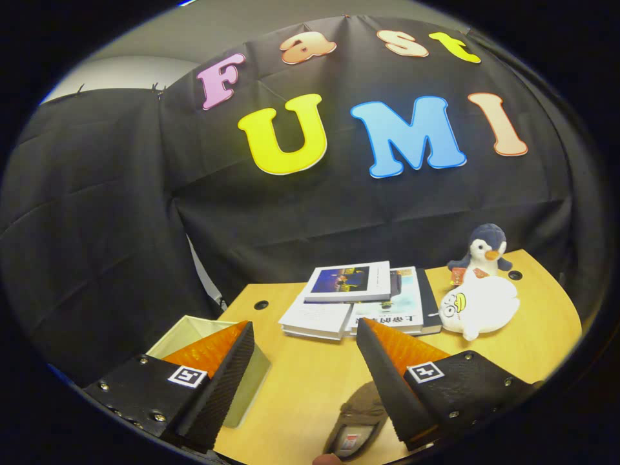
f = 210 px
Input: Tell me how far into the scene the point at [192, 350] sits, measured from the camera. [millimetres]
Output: 88 millimetres.
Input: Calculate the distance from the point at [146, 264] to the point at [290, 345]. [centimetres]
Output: 78.0 centimetres.
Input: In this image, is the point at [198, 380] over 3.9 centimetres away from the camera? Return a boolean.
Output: True
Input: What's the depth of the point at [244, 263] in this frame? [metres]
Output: 0.917 metres.
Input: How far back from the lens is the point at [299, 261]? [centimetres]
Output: 86.1 centimetres.
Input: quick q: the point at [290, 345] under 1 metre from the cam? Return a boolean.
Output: True
